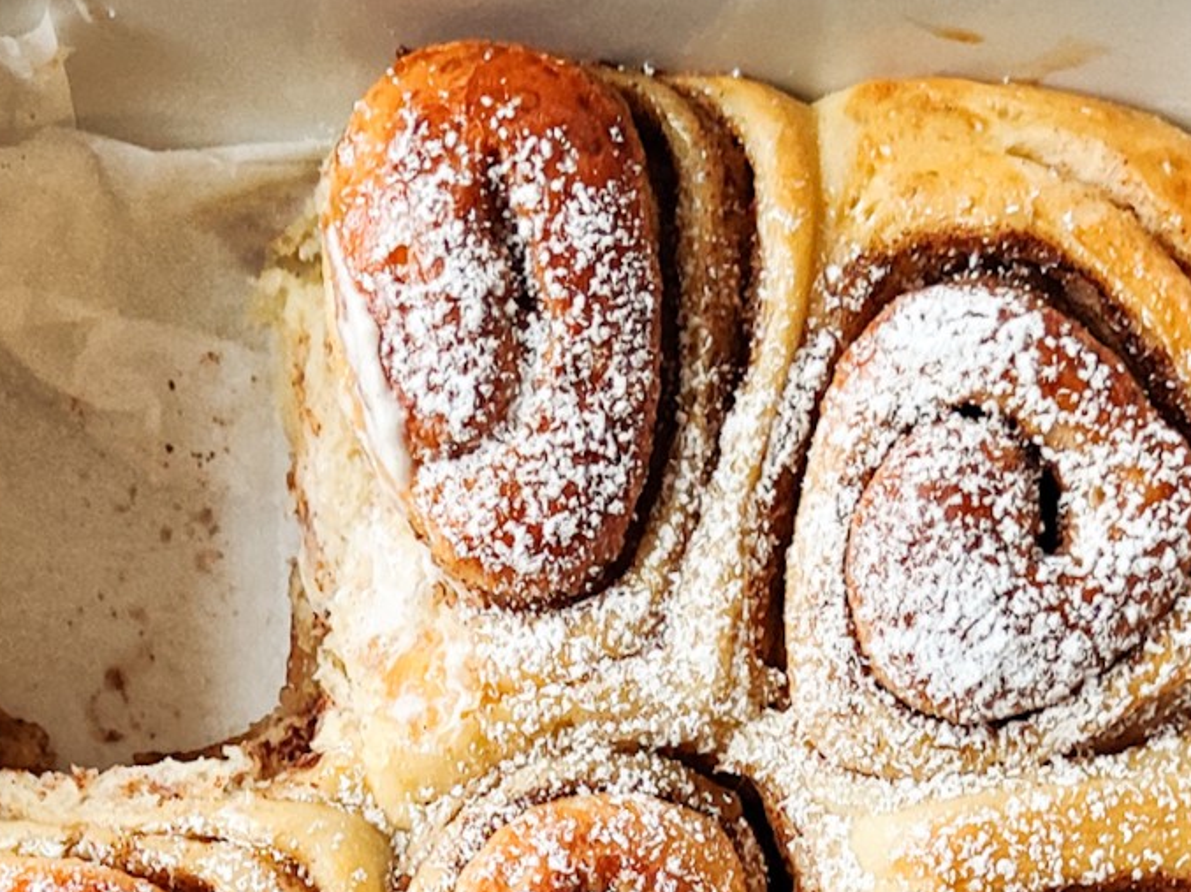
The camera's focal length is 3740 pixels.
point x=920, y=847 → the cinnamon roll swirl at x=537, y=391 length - 75 mm
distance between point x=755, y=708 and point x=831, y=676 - 14 mm
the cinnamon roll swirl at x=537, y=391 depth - 466 mm
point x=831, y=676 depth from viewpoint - 475 mm
